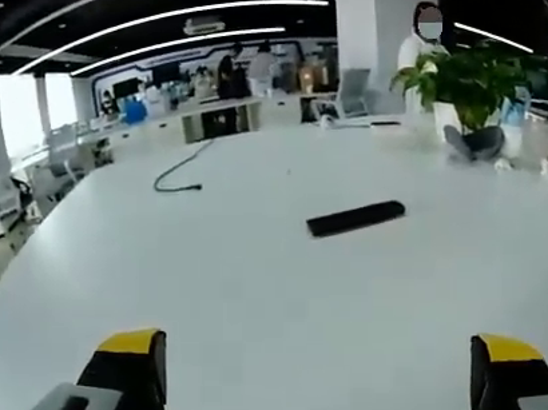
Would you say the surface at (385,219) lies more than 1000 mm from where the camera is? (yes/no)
no
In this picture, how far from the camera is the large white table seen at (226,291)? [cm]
31.1
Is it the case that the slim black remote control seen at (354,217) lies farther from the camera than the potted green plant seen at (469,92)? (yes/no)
no
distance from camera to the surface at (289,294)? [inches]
11.5
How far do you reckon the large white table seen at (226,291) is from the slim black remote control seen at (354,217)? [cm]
21.1
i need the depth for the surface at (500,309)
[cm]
20.0
